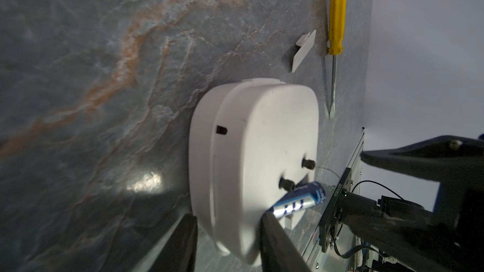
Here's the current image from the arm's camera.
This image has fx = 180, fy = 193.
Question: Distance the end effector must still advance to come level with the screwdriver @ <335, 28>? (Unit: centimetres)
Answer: 18.4 centimetres

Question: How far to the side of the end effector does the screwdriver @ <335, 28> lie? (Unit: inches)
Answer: right: 5.3 inches

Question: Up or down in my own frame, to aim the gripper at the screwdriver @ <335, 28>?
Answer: up

